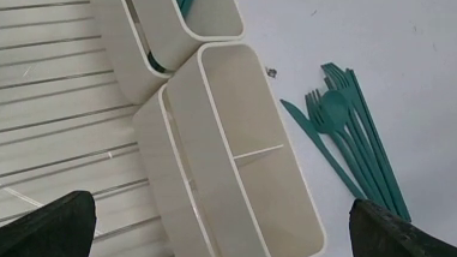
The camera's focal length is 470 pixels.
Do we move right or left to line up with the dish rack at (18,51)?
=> left
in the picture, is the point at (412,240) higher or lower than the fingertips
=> lower
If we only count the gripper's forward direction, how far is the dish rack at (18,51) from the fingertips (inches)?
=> 8.5 inches
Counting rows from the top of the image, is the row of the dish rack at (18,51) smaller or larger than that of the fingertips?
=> smaller
